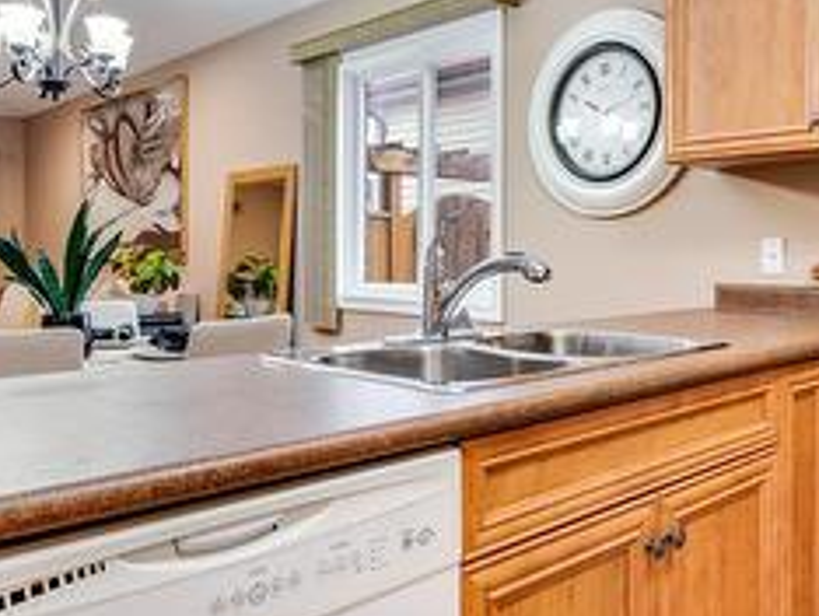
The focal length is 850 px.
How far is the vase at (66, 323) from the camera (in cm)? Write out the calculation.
Endpoints: (42, 315), (91, 354)
Physical span ≈ 22.4 cm
Apparent span = √((91 - 42)² + (354 - 315)²) = 63 px
Distance = focal length × physical span / apparent span = 850 × 22.4 / 63 = 302.2 cm
